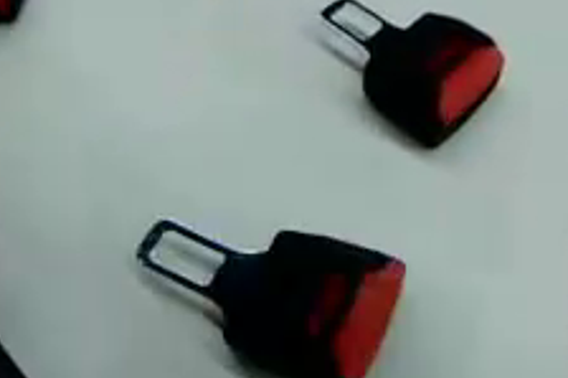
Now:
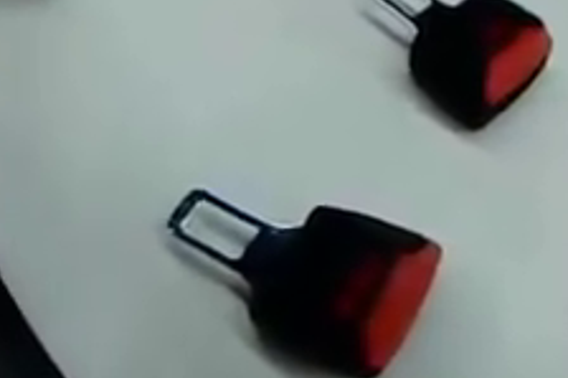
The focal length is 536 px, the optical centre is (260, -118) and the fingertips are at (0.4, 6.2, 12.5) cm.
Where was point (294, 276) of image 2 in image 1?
[263, 299]
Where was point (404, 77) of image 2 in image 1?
[358, 100]
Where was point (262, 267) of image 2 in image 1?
[231, 292]
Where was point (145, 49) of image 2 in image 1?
[105, 84]
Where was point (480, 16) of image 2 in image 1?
[431, 37]
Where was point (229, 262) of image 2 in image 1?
[200, 289]
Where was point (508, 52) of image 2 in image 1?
[460, 71]
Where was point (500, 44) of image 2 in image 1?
[452, 64]
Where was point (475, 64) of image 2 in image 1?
[428, 85]
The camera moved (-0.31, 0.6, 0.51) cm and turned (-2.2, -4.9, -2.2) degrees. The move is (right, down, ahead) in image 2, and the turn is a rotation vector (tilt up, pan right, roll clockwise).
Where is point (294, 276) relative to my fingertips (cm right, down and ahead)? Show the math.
Match in image 1: (263, 299)
Lens distortion: too large to triangulate
Estimated depth ≈ 12.9 cm
Right of the camera ≈ 1.0 cm
Down from the camera ≈ 11.8 cm
Offset = (right, down, depth) - fingertips = (1.0, 11.8, 12.9) - (0.4, 6.2, 12.5) = (0.6, 5.6, 0.4) cm
Would closing now pinch that exact spot? no
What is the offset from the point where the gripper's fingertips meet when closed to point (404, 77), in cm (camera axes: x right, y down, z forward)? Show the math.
Match in image 1: (358, 100)
Lens distortion: too large to triangulate
Estimated depth ≈ 21.7 cm
Right of the camera ≈ 6.3 cm
Down from the camera ≈ 8.5 cm
Offset = (right, down, depth) - fingertips = (6.3, 8.5, 21.7) - (0.4, 6.2, 12.5) = (5.9, 2.3, 9.2) cm
Would closing now pinch that exact spot? no
